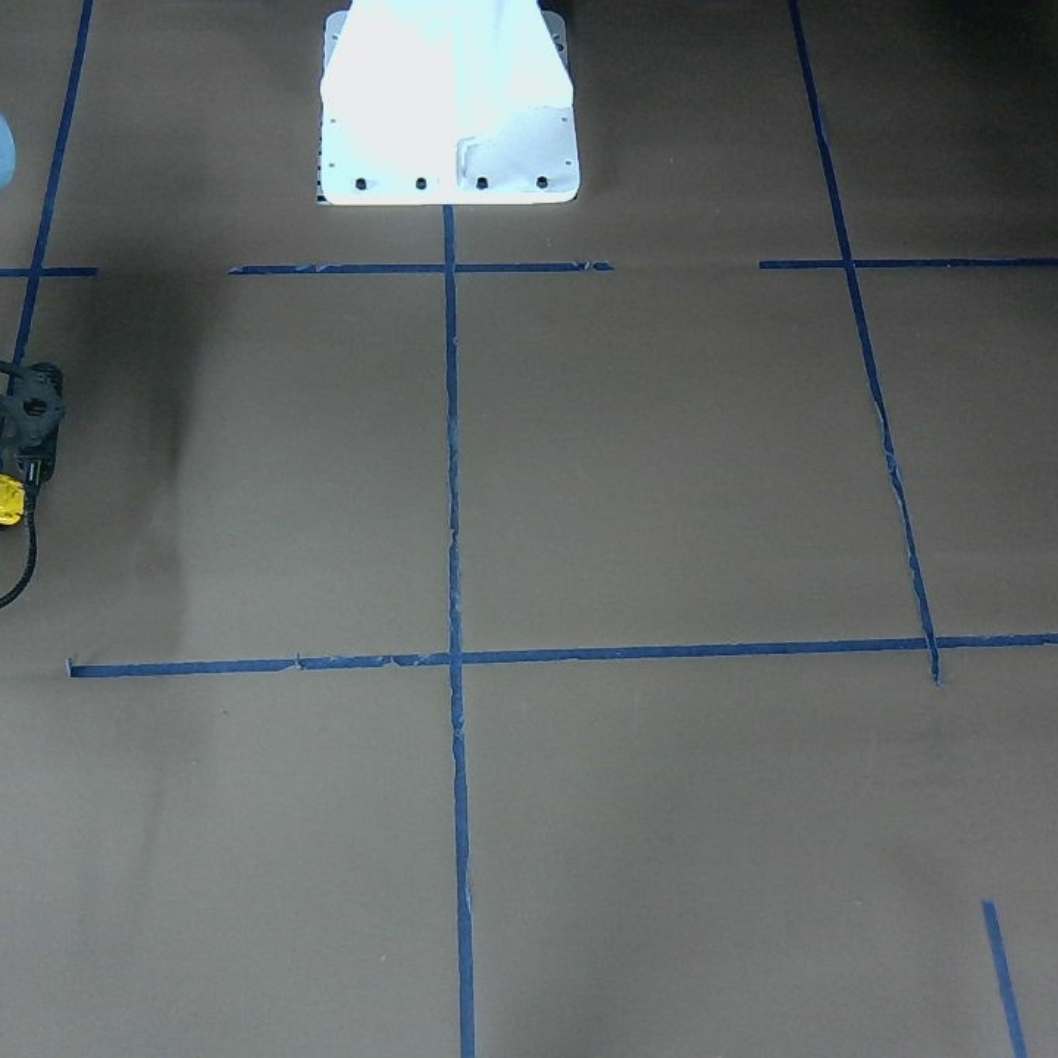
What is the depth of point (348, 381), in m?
0.936
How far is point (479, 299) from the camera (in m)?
0.974
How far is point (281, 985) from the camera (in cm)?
72.9
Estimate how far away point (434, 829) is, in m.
0.778
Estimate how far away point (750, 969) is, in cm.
74.9
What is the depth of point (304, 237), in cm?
100.7
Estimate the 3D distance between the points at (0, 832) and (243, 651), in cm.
21.8
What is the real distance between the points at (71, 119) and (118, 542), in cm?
49.7
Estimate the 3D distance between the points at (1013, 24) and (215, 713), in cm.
115.6
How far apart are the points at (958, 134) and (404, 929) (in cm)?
97.6
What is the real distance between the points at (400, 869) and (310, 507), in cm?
31.4
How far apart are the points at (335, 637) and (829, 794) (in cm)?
41.7
